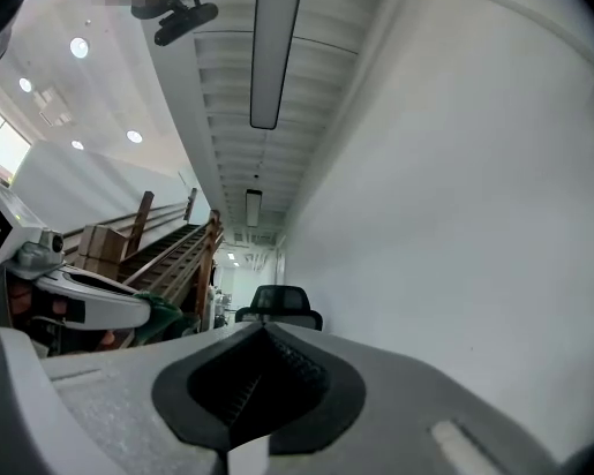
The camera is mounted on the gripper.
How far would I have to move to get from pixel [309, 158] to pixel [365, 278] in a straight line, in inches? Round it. That's roughly 61 in.
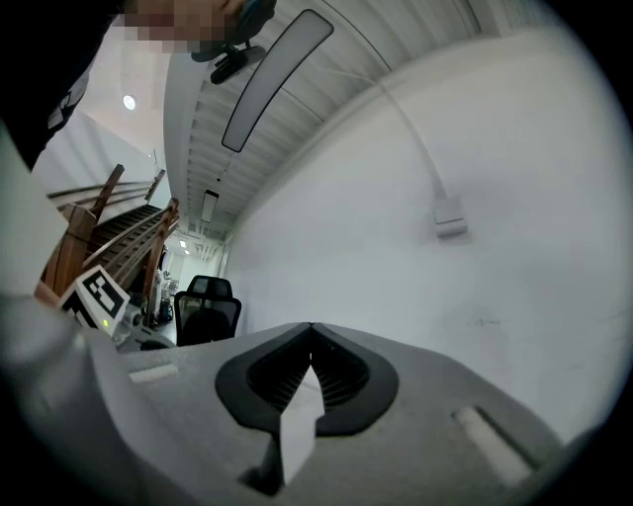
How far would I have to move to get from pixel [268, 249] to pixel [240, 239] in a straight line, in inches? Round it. That's roughly 47 in.
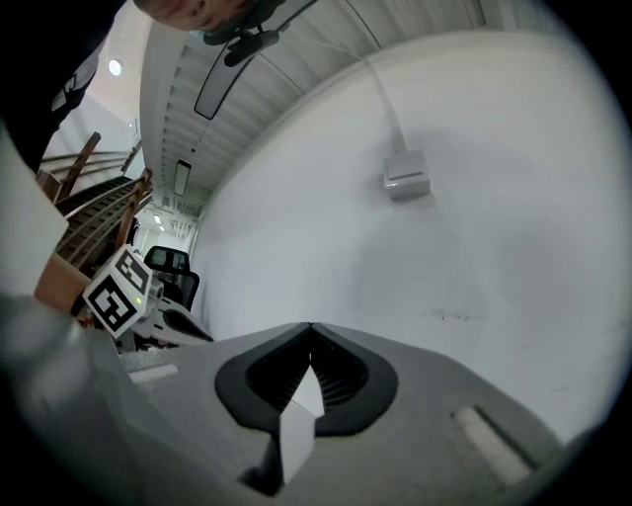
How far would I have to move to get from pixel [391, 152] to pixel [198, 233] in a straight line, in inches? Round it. That's roughly 117 in.
